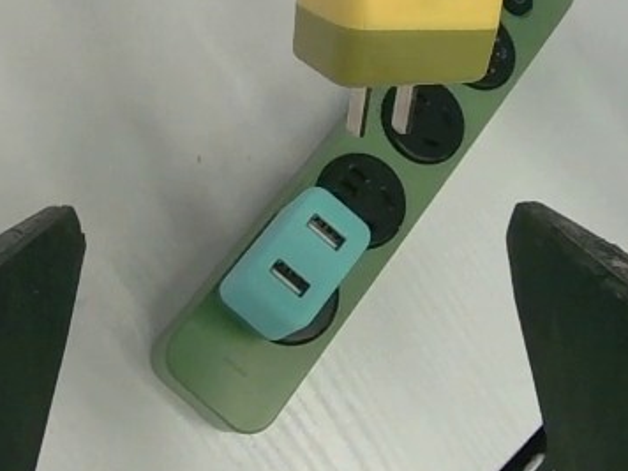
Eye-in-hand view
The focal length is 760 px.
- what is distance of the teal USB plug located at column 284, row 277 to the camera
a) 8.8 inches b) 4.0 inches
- a) 8.8 inches
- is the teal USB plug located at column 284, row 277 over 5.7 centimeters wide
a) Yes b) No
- b) No
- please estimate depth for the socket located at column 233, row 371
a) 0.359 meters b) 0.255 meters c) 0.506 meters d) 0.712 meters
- b) 0.255 meters
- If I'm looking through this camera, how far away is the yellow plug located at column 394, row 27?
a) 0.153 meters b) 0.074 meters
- a) 0.153 meters
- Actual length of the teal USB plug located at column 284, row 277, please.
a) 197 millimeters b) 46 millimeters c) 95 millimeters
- b) 46 millimeters
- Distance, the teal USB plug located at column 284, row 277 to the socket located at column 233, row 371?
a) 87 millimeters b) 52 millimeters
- b) 52 millimeters
